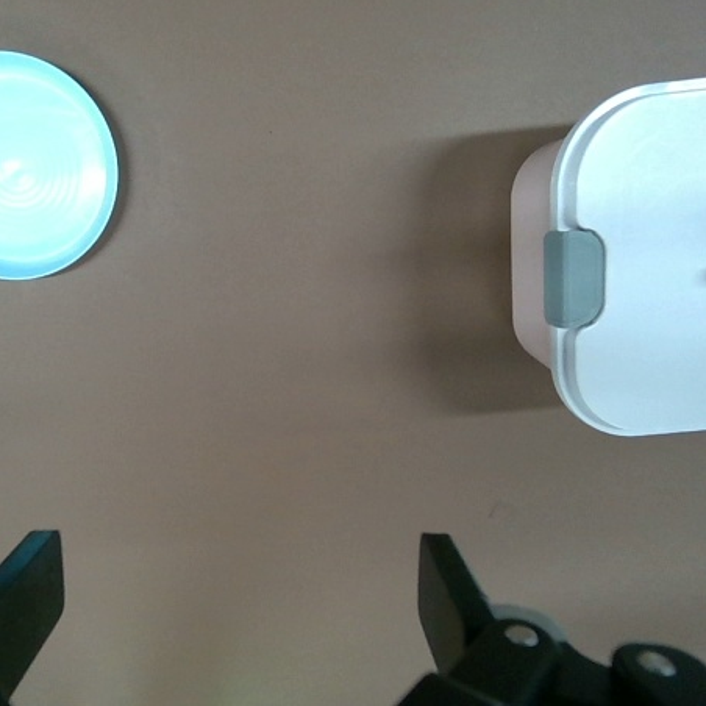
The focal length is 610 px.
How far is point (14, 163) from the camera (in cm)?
51.4
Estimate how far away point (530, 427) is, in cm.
58.3
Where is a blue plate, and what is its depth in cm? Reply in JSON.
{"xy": [8, 167], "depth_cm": 51.5}
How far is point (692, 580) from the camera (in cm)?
62.5
